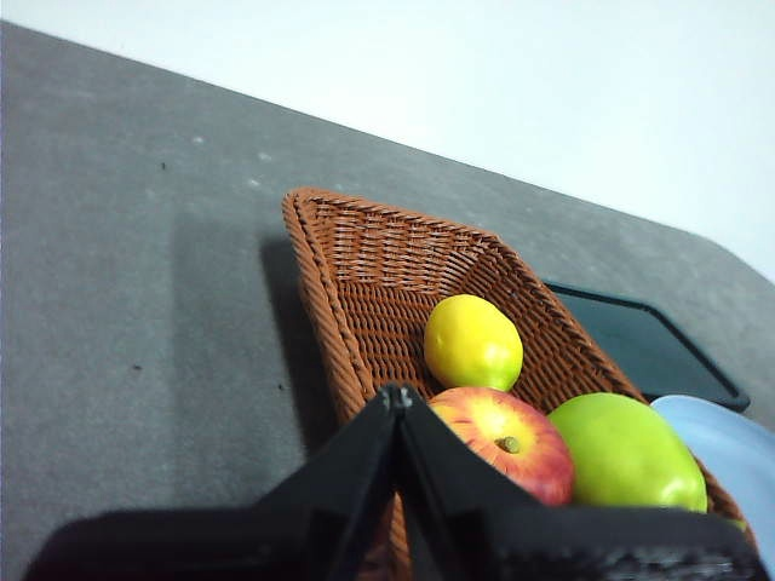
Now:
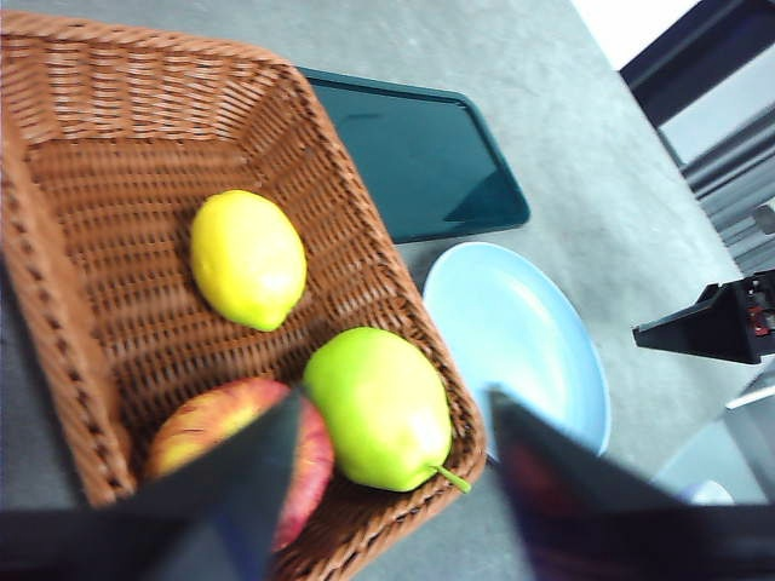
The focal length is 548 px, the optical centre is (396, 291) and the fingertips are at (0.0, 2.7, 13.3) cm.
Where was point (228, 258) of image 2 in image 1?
[458, 329]
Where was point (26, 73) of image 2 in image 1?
[323, 226]
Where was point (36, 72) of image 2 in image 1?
[329, 227]
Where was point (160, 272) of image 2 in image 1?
[398, 362]
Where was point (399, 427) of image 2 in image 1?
[644, 459]
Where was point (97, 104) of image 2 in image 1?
[361, 256]
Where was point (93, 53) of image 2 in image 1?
[365, 219]
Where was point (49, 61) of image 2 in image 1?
[337, 221]
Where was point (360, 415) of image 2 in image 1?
[600, 446]
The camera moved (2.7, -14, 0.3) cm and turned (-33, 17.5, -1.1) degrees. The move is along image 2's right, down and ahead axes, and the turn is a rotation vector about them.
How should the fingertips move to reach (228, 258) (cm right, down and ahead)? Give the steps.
In image 1: (458, 329)
Lens distortion: small
Without the rotation = (458, 329) rotated by (33, -17.5, 1.1) degrees = (283, -18)
Parallax in y = -18 - 258 = -276 px
Pixels from centre = -18 - 291 = -309 px
Depth = (focal length · move down - pixels from centre · move ahead) / parallax = (548 · (-14) - (-309) · 0.3) / (-276) = (-7672 - (-92.7)) / (-276) = -7579.3 / (-276) = 27.5 cm
Right of the camera = (x - centre x) · depth / focal length = (228 - 396) · 27.5 / 548 = -8.4 cm
Down from the camera = (y - centre y) · depth / focal length = (258 - 291) · 27.5 / 548 = -1.7 cm
From the fingertips = (right, down, depth) - fingertips = (-8.4, -1.7, 27.5) - (0.0, 2.7, 13.3) = (-8.4, -4.4, 14.2) cm
Between the fingers? no
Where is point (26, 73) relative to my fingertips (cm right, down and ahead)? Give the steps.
In image 1: (323, 226)
Lens distortion: small
Without the rotation = (323, 226) rotated by (33, -17.5, 1.1) degrees = (85, -207)
Parallax in y = -207 - 73 = -280 px
Pixels from centre = -207 - 291 = -498 px
Depth = (focal length · move down - pixels from centre · move ahead) / parallax = (548 · (-14) - (-498) · 0.3) / (-280) = (-7672 - (-149.4)) / (-280) = -7522.6 / (-280) = 26.9 cm
Right of the camera = (x - centre x) · depth / focal length = (26 - 396) · 26.9 / 548 = -18.2 cm
Down from the camera = (y - centre y) · depth / focal length = (73 - 291) · 26.9 / 548 = -10.7 cm
From the fingertips = (right, down, depth) - fingertips = (-18.2, -10.7, 26.9) - (0.0, 2.7, 13.3) = (-18.2, -13.4, 13.6) cm
Between the fingers? no
